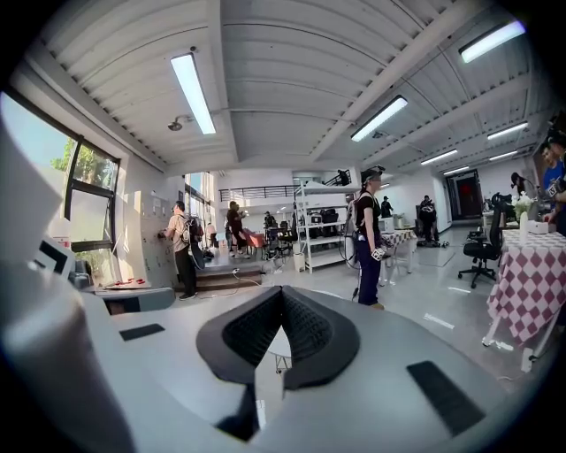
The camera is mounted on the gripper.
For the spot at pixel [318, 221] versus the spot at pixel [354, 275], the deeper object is the spot at pixel [318, 221].
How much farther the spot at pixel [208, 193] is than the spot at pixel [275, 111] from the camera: 4.0 m.
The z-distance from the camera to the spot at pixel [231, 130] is 1.8 m.
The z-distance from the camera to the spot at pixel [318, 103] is 1.6 m.
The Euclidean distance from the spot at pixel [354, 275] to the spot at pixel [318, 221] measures 1.3 m.
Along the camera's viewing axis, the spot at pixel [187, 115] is 1.4 m out.
